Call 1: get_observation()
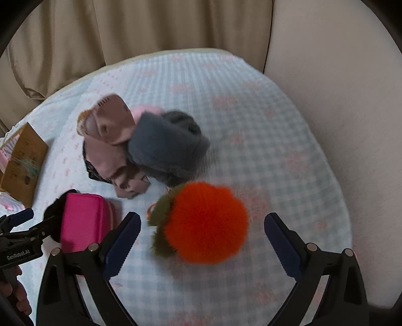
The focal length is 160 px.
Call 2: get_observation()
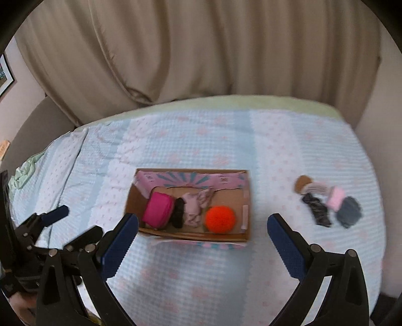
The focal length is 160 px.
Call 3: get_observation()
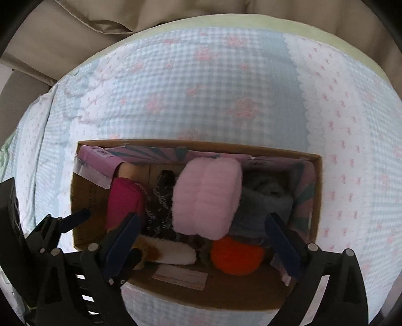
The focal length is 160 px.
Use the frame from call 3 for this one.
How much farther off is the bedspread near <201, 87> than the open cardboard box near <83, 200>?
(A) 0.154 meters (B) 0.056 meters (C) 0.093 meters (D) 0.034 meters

(B)

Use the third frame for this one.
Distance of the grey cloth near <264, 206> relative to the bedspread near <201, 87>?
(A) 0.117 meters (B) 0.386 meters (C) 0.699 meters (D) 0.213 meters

(D)

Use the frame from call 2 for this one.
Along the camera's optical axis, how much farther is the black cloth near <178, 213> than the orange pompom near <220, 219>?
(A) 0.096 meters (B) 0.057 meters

(B)

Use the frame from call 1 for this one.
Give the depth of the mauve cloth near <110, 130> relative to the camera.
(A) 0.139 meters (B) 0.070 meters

(A)

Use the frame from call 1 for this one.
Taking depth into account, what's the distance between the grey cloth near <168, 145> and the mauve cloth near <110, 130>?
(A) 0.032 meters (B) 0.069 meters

(B)

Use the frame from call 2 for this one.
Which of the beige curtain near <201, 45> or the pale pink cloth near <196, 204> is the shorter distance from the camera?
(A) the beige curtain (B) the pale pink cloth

(B)

